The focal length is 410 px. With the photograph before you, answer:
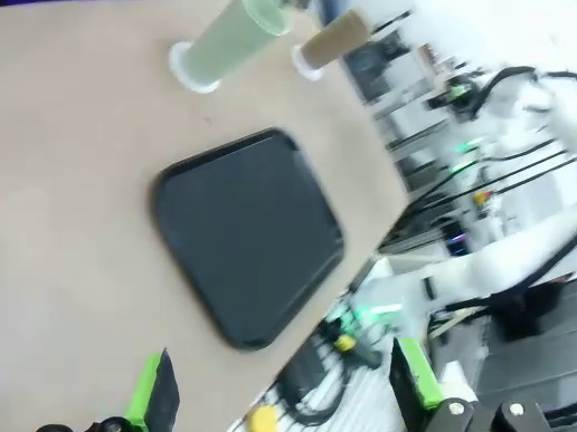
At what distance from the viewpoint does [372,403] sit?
0.906m

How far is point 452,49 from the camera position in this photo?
2.917 meters

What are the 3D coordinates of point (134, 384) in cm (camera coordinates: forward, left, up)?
(37.4, 15.9, -17.4)

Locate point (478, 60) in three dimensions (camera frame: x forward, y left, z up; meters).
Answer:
(2.863, -1.526, 1.257)

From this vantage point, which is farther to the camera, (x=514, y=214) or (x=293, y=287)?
(x=514, y=214)

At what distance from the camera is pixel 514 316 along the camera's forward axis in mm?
2667

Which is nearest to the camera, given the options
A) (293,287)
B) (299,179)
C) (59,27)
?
(59,27)

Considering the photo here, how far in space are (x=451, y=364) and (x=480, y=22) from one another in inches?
107.66

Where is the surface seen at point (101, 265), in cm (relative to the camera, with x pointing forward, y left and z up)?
(39.5, 19.8, -5.2)

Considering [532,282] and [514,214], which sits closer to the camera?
[532,282]

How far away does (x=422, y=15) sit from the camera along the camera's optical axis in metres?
2.903

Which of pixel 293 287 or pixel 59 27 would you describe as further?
pixel 293 287

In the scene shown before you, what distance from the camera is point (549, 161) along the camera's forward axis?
2.196m

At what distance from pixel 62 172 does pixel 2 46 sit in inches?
7.12

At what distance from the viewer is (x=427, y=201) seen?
2.339 metres

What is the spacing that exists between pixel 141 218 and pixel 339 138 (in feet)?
1.758

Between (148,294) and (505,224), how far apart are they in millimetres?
2476

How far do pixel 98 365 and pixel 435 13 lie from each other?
132.23 inches

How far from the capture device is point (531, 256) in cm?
74.0

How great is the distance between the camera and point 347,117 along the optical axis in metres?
0.941

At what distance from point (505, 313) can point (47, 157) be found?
3111 mm

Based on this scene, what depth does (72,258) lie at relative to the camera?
372 mm

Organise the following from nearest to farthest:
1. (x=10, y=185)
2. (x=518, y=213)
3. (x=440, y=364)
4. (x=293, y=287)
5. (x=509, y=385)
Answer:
1. (x=10, y=185)
2. (x=293, y=287)
3. (x=440, y=364)
4. (x=518, y=213)
5. (x=509, y=385)
